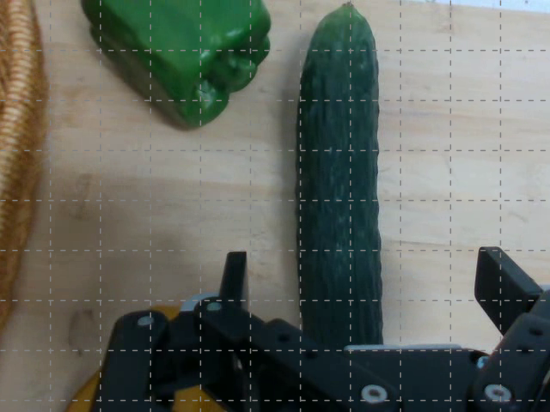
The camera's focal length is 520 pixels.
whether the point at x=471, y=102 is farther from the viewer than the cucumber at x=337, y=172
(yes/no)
yes
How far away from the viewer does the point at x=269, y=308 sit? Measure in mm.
It's roughly 259 mm from the lens.
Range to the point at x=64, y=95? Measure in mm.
Close to 280 mm.
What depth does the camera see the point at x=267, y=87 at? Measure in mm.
Its depth is about 287 mm.
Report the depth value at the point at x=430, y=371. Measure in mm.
I'd say 109 mm.
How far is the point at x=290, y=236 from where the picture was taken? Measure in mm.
Maybe 268 mm.
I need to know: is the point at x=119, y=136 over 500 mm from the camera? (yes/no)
no
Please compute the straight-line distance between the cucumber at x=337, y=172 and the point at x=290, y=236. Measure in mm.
~49 mm
